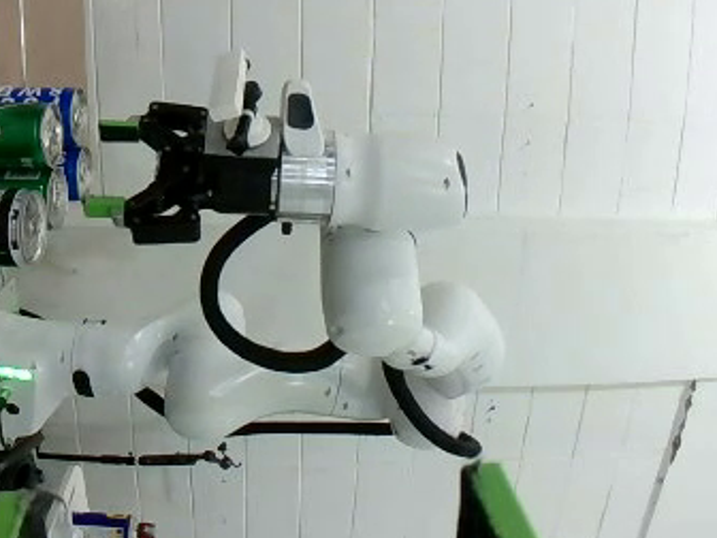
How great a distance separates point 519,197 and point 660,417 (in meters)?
1.01

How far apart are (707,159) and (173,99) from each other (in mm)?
1659

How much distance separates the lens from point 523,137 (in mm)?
2232

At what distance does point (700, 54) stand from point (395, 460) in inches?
65.49

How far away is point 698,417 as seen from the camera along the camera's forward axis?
2.63 metres

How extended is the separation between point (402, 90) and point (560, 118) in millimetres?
484

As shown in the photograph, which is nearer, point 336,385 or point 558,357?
point 336,385

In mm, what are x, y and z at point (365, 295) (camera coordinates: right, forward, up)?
(7, 699, -24)

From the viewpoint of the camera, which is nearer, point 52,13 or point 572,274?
point 52,13

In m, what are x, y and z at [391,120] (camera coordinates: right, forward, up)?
(0.098, 2.182, 0.422)

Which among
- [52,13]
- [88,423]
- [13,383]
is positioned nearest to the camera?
[52,13]

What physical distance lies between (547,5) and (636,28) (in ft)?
0.98

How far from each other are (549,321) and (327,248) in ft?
6.06

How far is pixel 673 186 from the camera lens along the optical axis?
2.32 meters

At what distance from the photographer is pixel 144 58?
2.05m

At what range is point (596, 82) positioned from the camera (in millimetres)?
2188

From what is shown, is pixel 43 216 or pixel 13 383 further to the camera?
pixel 13 383

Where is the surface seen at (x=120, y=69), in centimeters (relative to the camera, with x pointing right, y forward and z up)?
(-66.1, 204.9, 56.2)

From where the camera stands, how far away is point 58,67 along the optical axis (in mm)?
963

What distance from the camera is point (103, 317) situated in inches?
88.84

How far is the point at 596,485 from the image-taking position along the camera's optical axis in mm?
2720

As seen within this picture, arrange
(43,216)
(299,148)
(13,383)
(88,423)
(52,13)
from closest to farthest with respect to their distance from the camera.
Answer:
(43,216) → (299,148) → (52,13) → (13,383) → (88,423)

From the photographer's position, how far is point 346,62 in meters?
2.11
